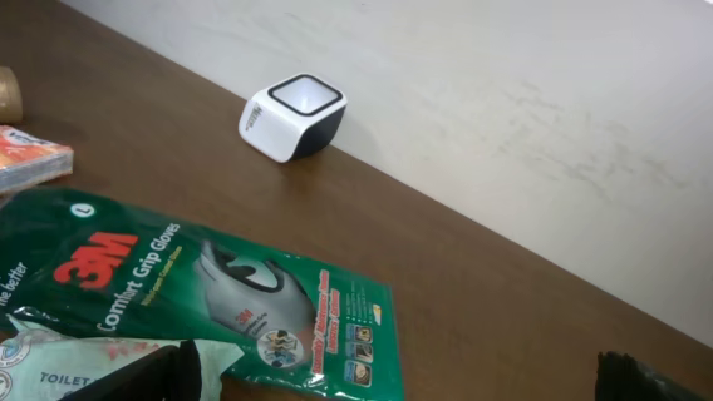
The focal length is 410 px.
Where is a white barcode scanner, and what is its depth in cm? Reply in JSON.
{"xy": [293, 113], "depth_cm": 50.9}
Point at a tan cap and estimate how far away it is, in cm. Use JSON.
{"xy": [8, 102], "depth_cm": 34.9}
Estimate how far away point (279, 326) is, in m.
0.288
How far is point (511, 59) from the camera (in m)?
0.545
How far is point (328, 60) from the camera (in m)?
0.603
